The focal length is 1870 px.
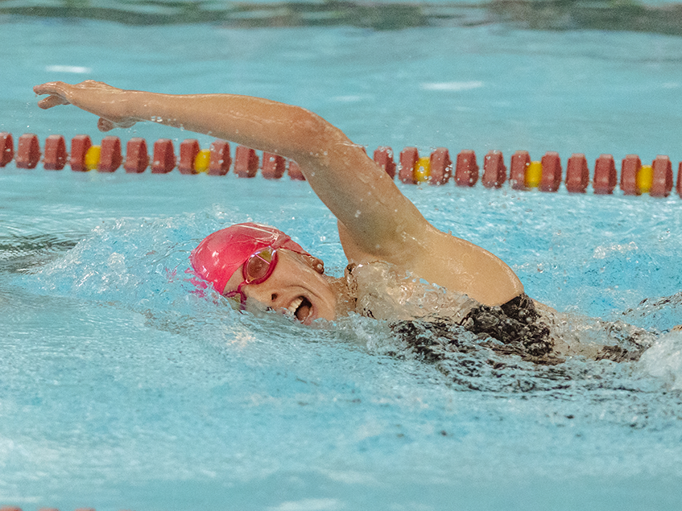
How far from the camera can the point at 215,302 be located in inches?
190

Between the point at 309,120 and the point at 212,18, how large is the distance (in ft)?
34.9

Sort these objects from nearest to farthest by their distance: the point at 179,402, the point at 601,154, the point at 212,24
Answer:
the point at 179,402
the point at 601,154
the point at 212,24

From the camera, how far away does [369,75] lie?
12.3 m

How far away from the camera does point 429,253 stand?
457cm

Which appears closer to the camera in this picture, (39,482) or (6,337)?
(39,482)

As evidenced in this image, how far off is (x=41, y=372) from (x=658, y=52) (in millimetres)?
8504

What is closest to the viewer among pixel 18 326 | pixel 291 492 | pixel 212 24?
pixel 291 492

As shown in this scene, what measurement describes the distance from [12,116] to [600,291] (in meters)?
5.18

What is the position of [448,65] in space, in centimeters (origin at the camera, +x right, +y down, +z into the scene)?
(71, -126, 1240)

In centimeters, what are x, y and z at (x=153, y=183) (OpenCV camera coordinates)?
(-88, -34, 879)

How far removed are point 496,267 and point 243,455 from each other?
983 mm

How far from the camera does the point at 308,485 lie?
3924 millimetres

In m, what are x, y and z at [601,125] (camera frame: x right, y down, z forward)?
(1.46, -0.73, 10.43)

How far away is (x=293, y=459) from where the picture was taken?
4106 millimetres

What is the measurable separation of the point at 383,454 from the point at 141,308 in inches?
74.7

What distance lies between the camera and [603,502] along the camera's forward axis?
12.3 ft

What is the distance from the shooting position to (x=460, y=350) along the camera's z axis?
470cm

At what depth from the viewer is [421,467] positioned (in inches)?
158

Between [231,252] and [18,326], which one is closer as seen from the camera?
[231,252]

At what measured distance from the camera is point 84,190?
8588 mm

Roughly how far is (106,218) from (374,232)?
143 inches
